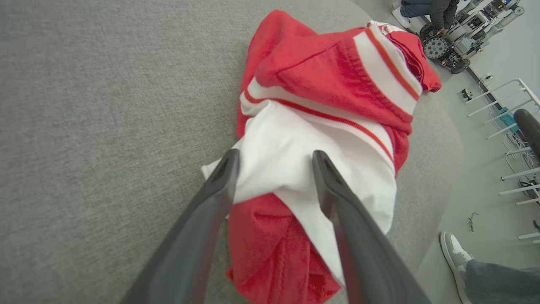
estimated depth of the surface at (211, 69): 7 inches
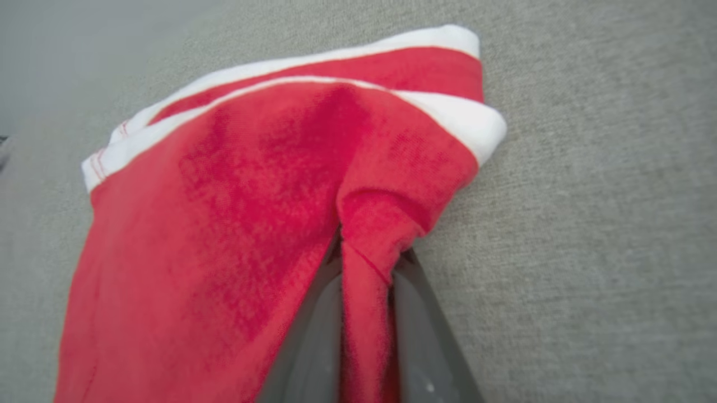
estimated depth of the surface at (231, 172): 3 inches
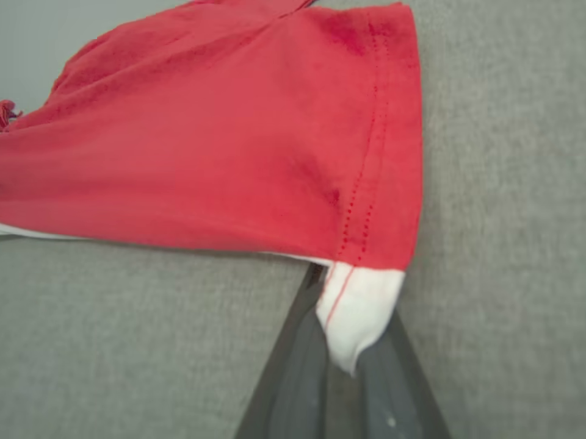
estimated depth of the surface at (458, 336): 3 inches
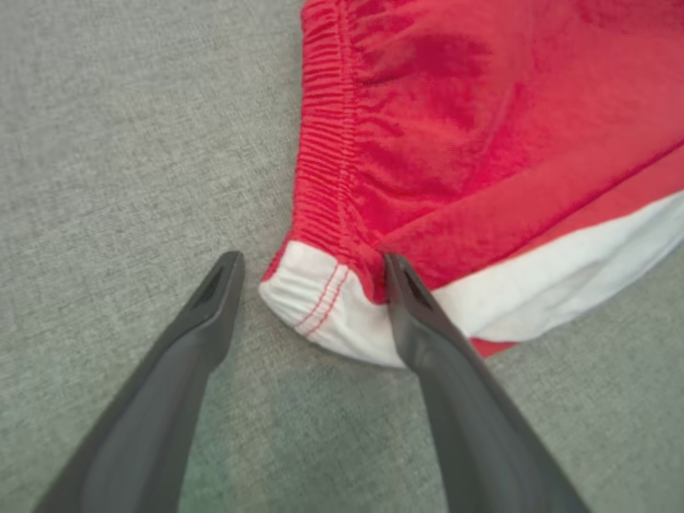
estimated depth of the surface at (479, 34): 4 inches
